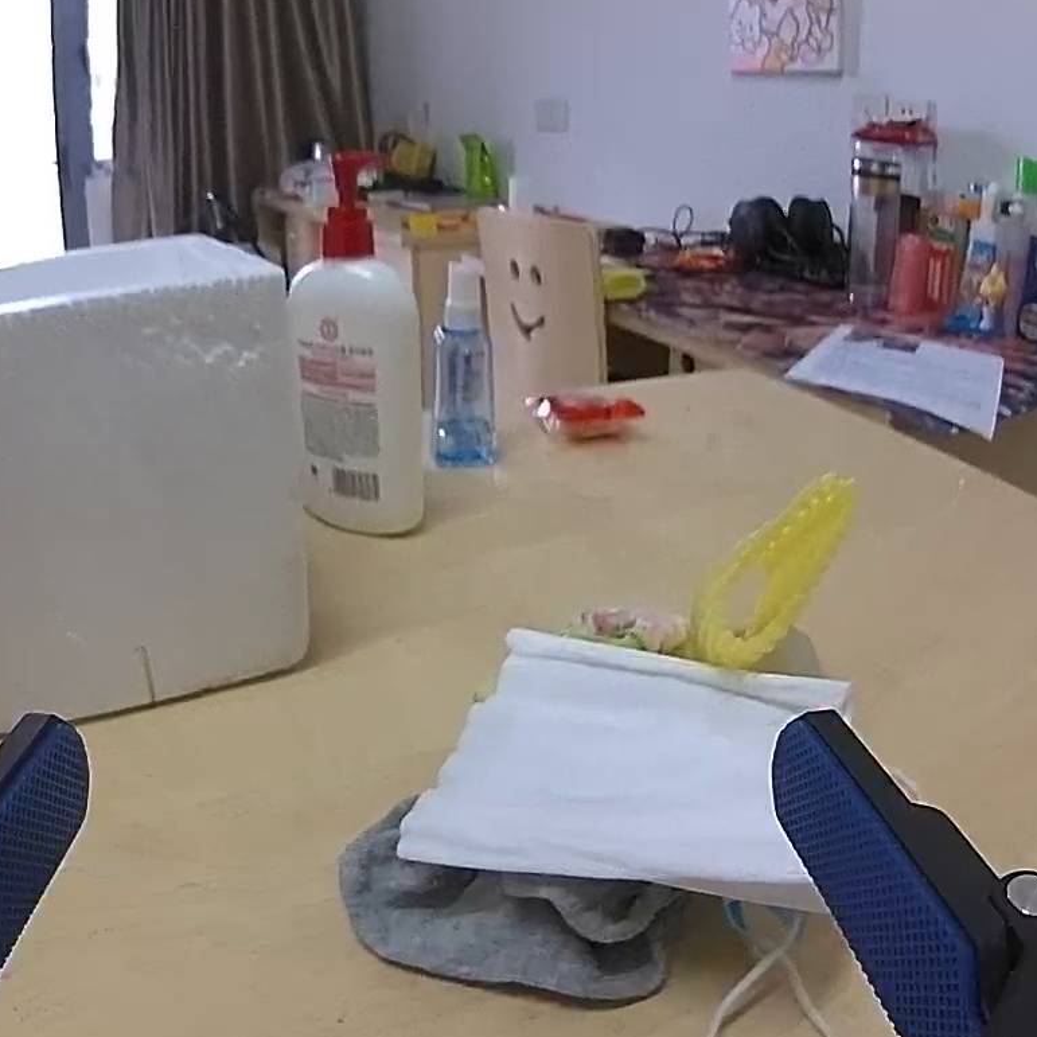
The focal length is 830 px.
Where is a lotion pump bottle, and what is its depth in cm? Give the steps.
Location: (355, 389)
Edge pixels: (345, 152), (366, 533)
Apparent size = sqrt((366 - 345)^2 + (533 - 152)^2) = 382 px
True size: about 19.8 cm
Distance from the camera = focal length * true size / apparent size = 830 * 19.8 / 382 = 43.0 cm
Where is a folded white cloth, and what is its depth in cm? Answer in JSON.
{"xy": [624, 779], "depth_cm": 21.0}
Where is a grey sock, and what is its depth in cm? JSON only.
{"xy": [503, 927], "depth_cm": 19.6}
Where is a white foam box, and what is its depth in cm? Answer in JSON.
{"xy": [59, 483], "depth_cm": 26.2}
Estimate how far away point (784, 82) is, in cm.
131.9
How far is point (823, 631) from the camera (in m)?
0.346
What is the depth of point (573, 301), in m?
1.045
